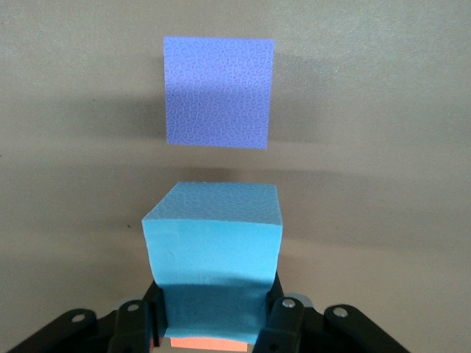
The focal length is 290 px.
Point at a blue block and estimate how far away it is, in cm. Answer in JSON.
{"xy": [213, 233], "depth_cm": 11.7}
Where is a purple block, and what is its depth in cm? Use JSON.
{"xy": [218, 77], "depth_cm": 15.3}
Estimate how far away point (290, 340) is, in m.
0.09
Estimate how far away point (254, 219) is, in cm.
11.9
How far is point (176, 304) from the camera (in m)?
0.13
